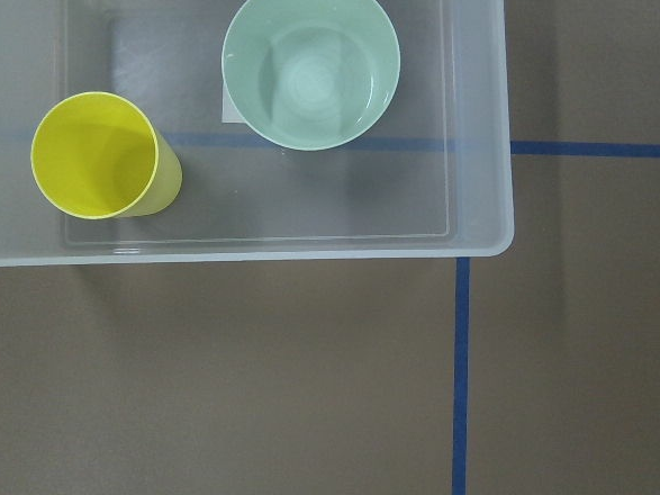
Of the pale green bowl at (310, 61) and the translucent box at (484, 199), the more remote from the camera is the pale green bowl.
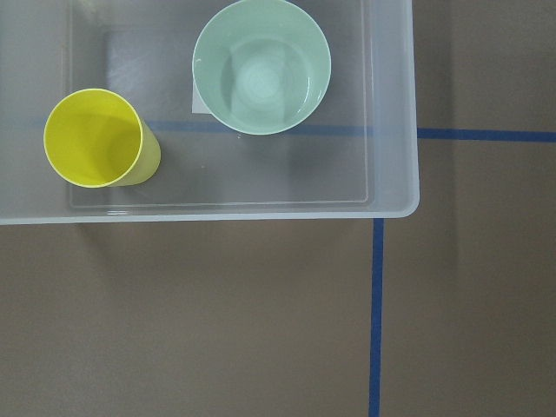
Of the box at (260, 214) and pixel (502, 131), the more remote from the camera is pixel (502, 131).
